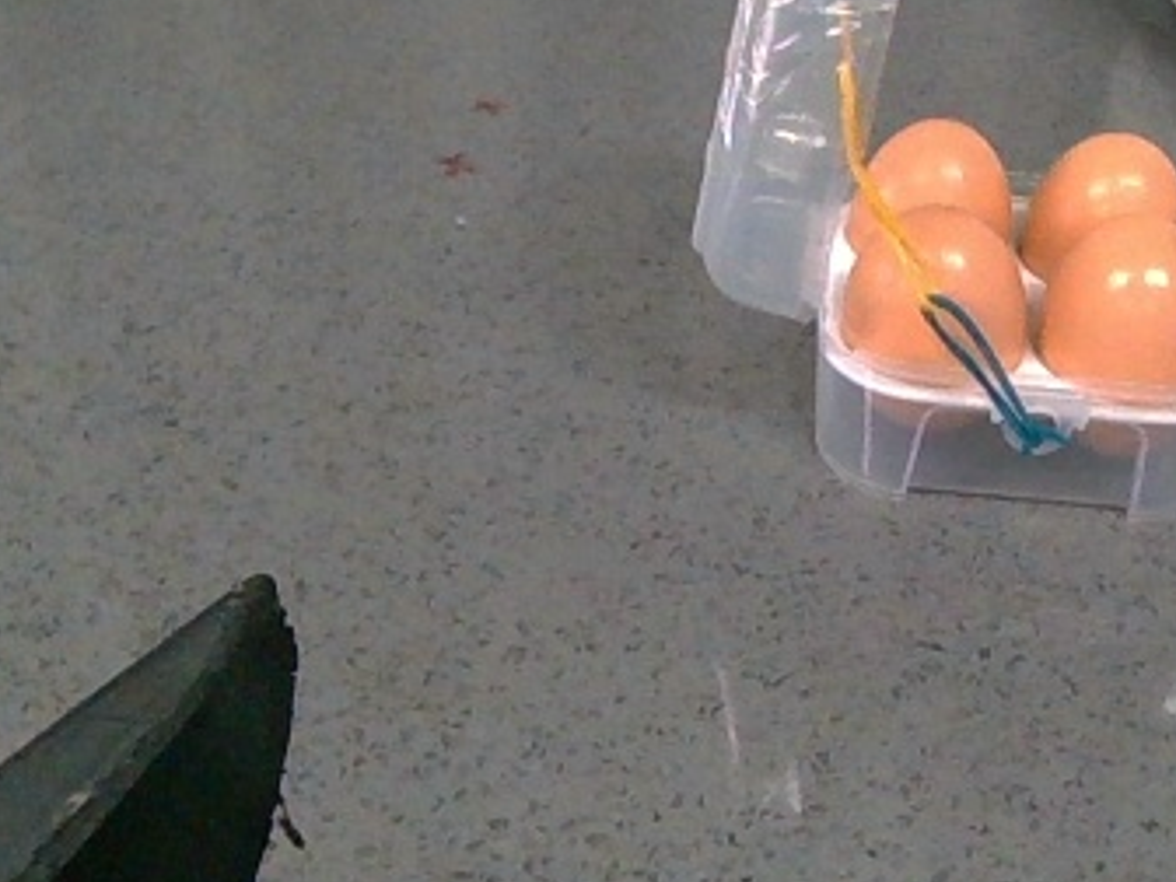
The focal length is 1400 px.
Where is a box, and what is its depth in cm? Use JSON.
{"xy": [873, 421], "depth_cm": 31.4}
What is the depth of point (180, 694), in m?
0.084
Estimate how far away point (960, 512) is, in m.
0.320
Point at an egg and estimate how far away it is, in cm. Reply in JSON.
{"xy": [1107, 176], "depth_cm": 34.1}
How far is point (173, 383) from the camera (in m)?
0.349
